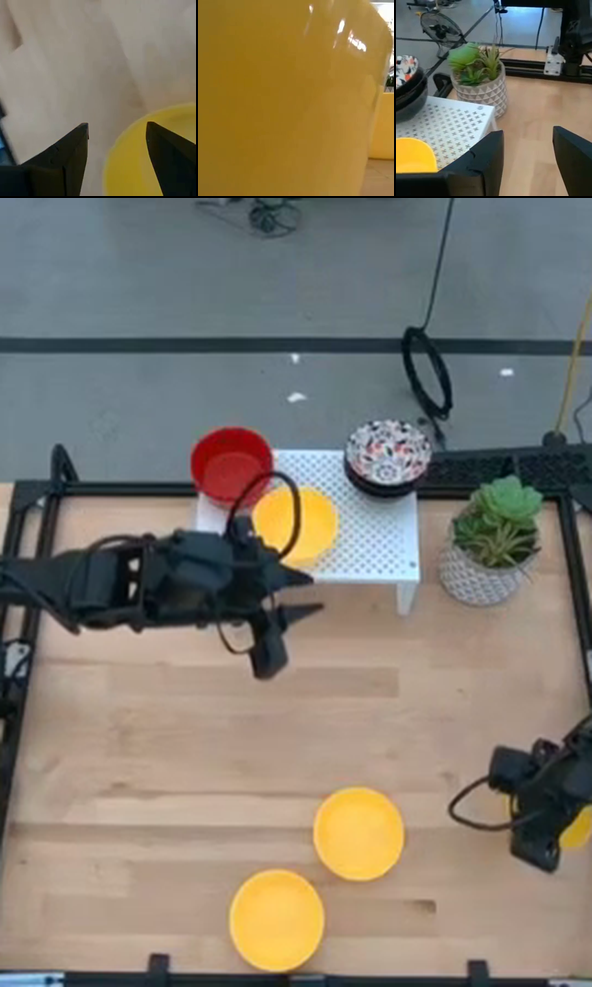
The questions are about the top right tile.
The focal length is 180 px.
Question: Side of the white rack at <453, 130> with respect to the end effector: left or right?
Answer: Left for the white rack at <453, 130>.

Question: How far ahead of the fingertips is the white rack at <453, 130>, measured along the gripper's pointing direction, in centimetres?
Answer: Roughly 16.4 cm.

